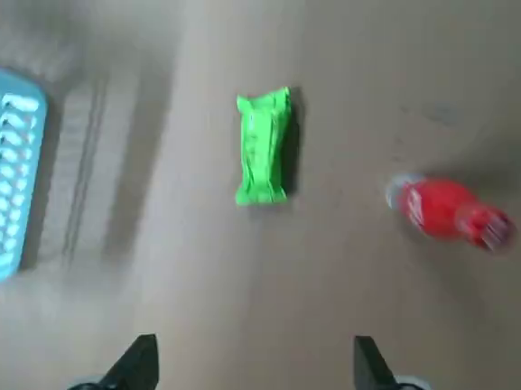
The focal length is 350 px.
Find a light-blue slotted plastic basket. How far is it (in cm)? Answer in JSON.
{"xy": [11, 171], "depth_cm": 38.6}
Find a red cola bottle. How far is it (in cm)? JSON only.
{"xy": [443, 209], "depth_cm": 27.8}
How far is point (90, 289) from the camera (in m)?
0.46
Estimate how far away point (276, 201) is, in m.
0.43
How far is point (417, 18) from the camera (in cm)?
37.9
